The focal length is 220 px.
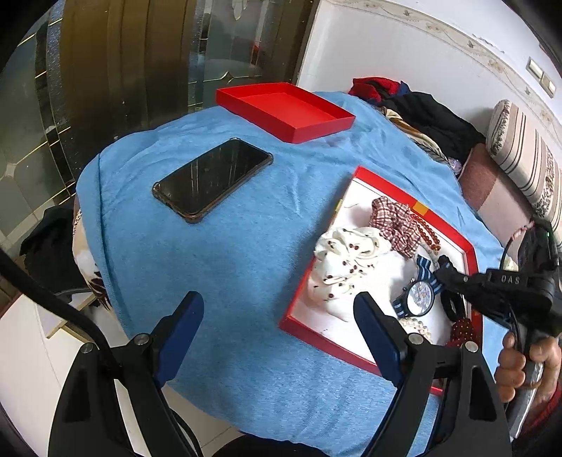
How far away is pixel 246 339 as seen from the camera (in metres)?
0.16

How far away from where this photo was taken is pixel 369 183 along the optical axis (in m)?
0.31

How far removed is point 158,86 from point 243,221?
625 mm

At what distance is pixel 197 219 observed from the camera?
208 mm

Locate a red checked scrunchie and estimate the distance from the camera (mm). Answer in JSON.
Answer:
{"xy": [393, 221], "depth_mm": 226}

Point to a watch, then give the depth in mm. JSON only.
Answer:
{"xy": [420, 294], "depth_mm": 181}

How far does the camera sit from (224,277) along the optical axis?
18.5 cm

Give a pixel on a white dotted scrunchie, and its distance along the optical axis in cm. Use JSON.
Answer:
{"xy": [344, 260], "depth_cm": 14.8}

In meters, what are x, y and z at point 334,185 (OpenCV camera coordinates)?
(0.079, -0.071, 0.296)

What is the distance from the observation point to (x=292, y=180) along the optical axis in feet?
0.93

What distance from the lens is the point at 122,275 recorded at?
16.5cm

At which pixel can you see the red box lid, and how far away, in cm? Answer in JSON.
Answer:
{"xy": [285, 109], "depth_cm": 43.9}

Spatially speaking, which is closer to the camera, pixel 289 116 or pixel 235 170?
pixel 235 170

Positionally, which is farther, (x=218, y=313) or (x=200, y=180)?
(x=200, y=180)

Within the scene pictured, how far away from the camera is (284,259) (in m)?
0.21

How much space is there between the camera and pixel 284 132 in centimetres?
33.4

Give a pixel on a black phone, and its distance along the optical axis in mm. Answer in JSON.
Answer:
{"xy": [214, 178], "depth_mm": 245}

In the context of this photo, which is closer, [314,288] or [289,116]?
[314,288]

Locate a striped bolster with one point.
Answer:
(527,155)

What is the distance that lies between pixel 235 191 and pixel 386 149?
399mm

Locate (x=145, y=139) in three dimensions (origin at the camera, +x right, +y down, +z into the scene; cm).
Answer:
(-22.3, -16.0, 28.4)

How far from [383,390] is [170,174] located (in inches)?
12.77

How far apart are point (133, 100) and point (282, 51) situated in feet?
2.20
